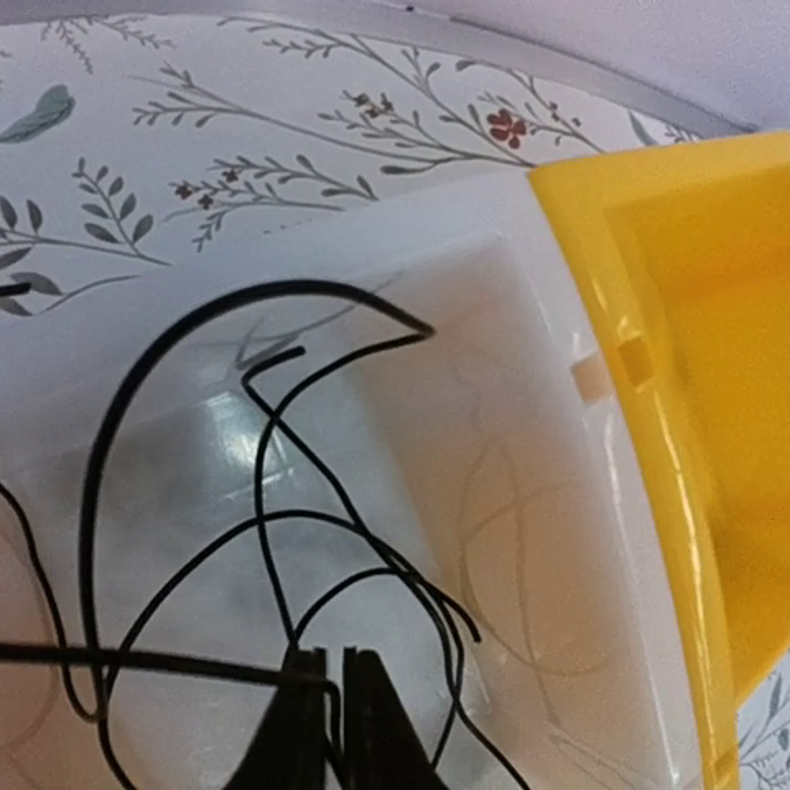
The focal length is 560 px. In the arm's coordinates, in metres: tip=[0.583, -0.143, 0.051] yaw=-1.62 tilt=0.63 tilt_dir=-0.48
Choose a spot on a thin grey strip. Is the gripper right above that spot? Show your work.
Thin grey strip: pixel (413, 32)
Going straight down, the gripper lands at: (285, 609)
Error right in the picture: about 0.051 m
Error up in the picture: about 0.202 m
Picture right, in the arm's axes = (cos(yaw), sin(yaw)) = (cos(-1.62), sin(-1.62)) = (-0.049, -0.999)
Picture up, in the arm's axes = (-sin(yaw), cos(yaw)) = (0.999, -0.049)
Move = error right * picture right + error up * picture up = 0.051 * (-0.049, -0.999) + 0.202 * (0.999, -0.049) = (0.199, -0.061) m
Goal = tip + move = (0.583, -0.143) + (0.199, -0.061) = (0.782, -0.204) m
Length of the move = sqrt(0.199^2 + (-0.061)^2) = 0.208 m
Lined up (within 0.02 m)? 0.208 >= 0.02, so no
